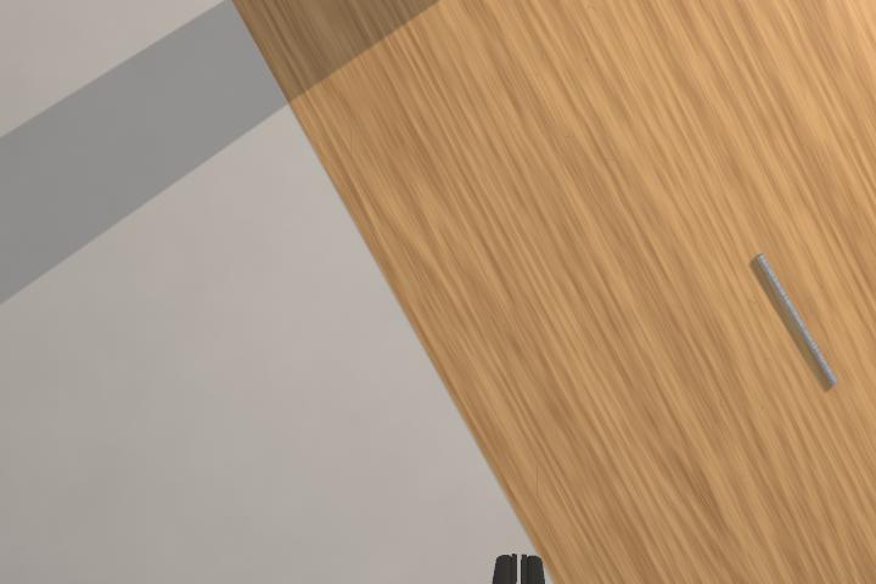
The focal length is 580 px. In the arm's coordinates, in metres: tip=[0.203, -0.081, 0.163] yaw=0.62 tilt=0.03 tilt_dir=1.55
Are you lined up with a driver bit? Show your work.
Driver bit: at (797, 319)
Going straight down, the gripper lands at: (516, 394)
Gap right in the picture ≈ 0.133 m
Gap up in the picture ≈ 0.039 m
Picture right, in the arm's axes = (cos(yaw), sin(yaw)) = (cos(0.62), sin(0.62)) = (0.814, 0.581)
Picture up, in the arm's axes = (-sin(yaw), cos(yaw)) = (-0.581, 0.814)
Move = gap right × picture right + gap up × picture up = 0.133 × (0.814, 0.581) + 0.039 × (-0.581, 0.814) = (0.086, 0.109) m
Target = tip + move = (0.203, -0.081) + (0.086, 0.109) = (0.289, 0.028) m
Length of the move = √(0.086² + 0.109²) = 0.139 m
Lined up (within 0.02 m)? 0.139 ≥ 0.02, so no
